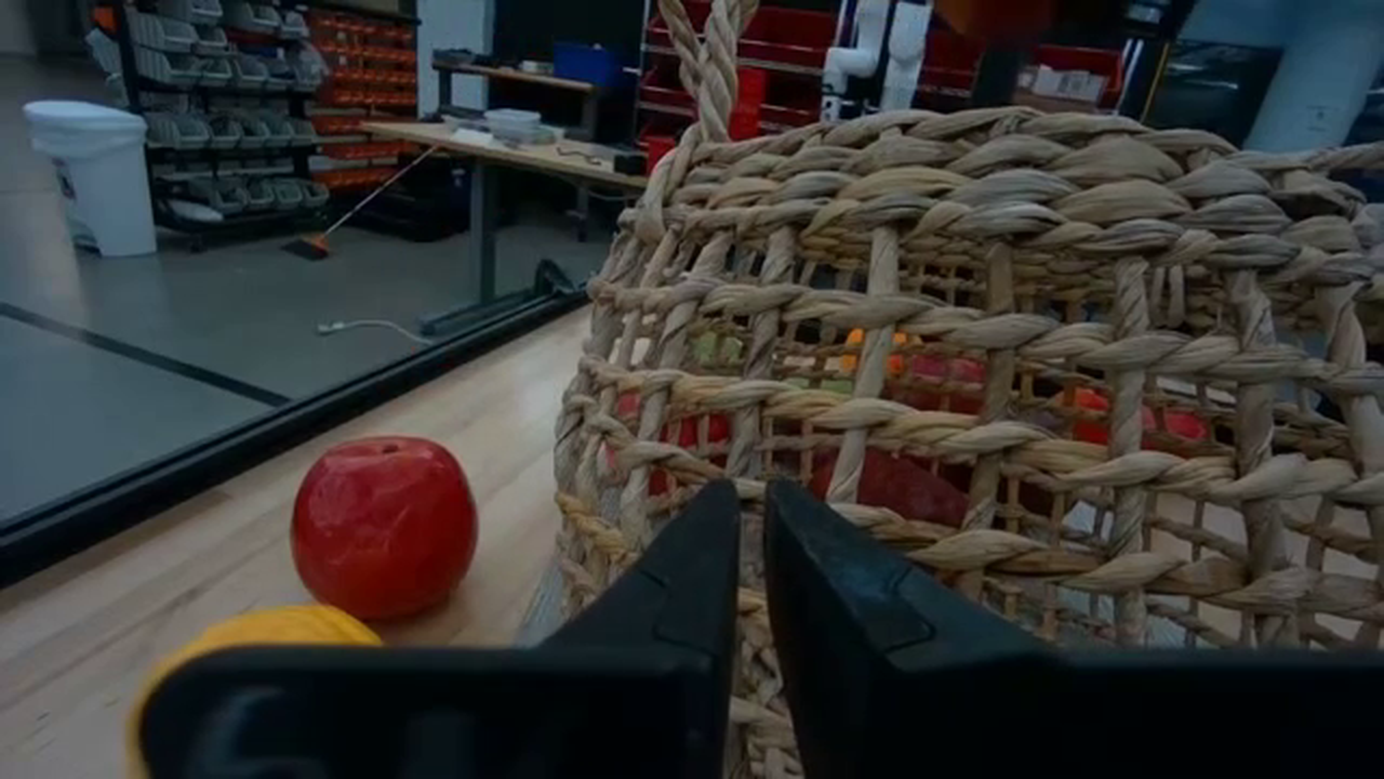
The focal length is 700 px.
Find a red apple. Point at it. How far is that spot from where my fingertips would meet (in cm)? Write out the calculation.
Where the fingertips would meet: at (762, 516), depth ≈ 11.0 cm
Red apple: at (383, 526), depth ≈ 28.3 cm
Ahead = object depth - fingertip depth = 28.3 - 11.0 = 17.3 cm
Right of the fingertips ≈ -13.8 cm
Down from the fingertips ≈ 3.5 cm
Total distance = sqrt(ahead^2 + right^2 + down^2) = sqrt(17.3^2 + (-13.8)^2 + 3.5^2) = 22.4 cm
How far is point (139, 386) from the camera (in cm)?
195.2
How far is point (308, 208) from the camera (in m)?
3.456
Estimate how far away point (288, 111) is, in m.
3.286
